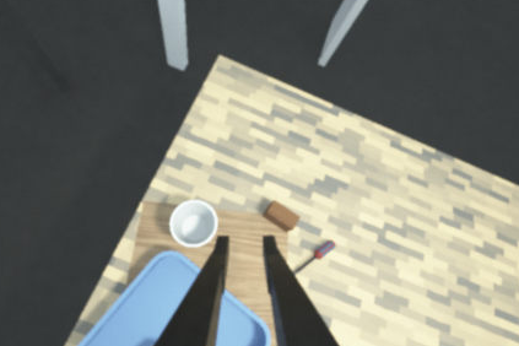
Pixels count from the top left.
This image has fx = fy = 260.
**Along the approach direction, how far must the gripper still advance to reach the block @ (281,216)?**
~327 mm

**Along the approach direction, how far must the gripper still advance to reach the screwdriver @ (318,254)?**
~329 mm

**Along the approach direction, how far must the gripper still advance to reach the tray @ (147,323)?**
~242 mm

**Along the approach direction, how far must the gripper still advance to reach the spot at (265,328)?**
~230 mm

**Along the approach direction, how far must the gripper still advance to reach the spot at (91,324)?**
~232 mm

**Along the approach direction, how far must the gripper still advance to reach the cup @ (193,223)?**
~331 mm

